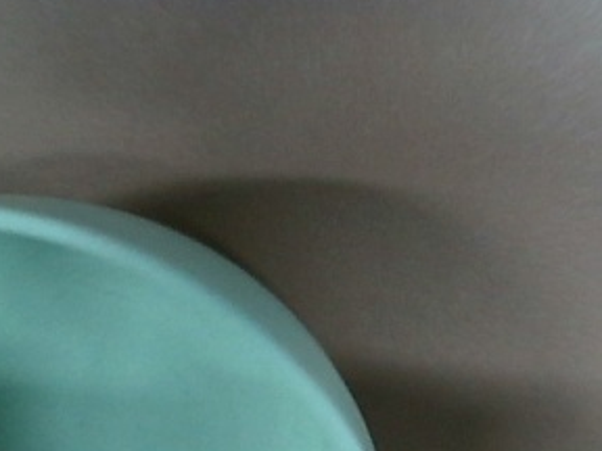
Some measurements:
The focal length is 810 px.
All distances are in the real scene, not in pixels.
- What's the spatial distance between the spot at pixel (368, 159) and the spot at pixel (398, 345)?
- about 4.1 cm
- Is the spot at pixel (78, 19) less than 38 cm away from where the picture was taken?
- yes
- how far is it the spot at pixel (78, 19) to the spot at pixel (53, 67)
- about 1.1 cm
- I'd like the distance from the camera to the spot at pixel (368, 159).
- about 16.4 cm
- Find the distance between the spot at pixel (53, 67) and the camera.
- about 16.8 cm
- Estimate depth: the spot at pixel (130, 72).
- about 16.6 cm
